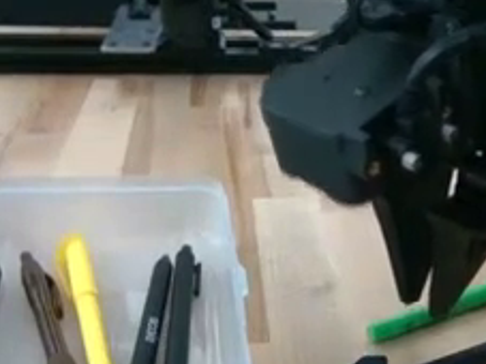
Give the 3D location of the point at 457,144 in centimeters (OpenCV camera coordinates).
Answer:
(7.8, -1.4, 24.6)

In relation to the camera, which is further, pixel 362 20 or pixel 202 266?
pixel 202 266

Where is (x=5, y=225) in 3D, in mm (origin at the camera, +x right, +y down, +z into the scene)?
(-124, 25, 409)

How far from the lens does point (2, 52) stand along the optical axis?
716 millimetres

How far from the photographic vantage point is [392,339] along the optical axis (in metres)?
0.347

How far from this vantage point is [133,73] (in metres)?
0.722

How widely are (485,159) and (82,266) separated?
0.704ft

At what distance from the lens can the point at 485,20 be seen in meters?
0.238

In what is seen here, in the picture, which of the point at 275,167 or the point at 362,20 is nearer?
the point at 362,20

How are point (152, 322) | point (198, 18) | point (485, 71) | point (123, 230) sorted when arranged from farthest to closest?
point (198, 18), point (123, 230), point (152, 322), point (485, 71)

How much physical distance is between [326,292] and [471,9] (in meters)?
0.194

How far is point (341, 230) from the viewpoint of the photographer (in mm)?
445

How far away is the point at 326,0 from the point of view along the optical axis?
958mm

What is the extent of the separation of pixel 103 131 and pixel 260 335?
0.948 ft

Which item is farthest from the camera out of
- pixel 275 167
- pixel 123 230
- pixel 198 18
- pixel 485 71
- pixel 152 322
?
pixel 198 18

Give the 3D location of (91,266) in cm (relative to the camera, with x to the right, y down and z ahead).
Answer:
(-8.0, 4.7, 39.8)

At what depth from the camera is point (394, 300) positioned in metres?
0.372

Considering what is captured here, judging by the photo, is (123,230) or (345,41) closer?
(345,41)

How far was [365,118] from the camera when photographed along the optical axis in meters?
0.232

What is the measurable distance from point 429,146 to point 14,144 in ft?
1.301

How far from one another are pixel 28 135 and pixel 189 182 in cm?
21.4

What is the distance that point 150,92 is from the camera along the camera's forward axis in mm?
675

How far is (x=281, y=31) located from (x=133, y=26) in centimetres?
15.0
